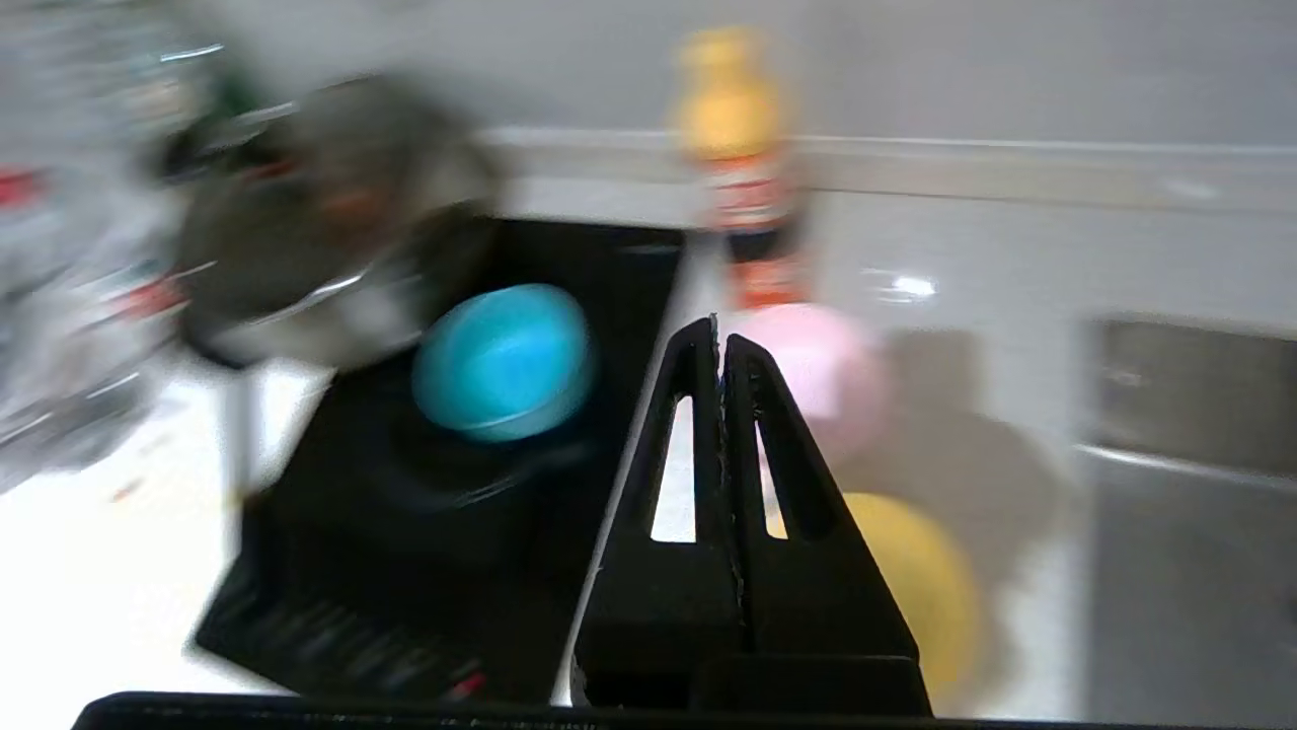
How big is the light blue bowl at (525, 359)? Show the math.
True size ~ 15.3 cm
Edges: (413, 389), (589, 343)
Size in the image = sqrt((589 - 413)**2 + (389 - 343)**2) = 182 px
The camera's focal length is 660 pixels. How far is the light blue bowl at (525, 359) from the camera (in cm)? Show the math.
Distance = focal length * true size / size in the image = 660 * 15.3 / 182 = 55.5 cm
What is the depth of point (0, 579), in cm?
55.3
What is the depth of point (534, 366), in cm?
52.5
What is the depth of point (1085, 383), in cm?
43.0
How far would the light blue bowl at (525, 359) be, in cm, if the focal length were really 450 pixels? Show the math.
Distance = focal length * true size / size in the image = 450 * 15.3 / 182 = 37.8 cm
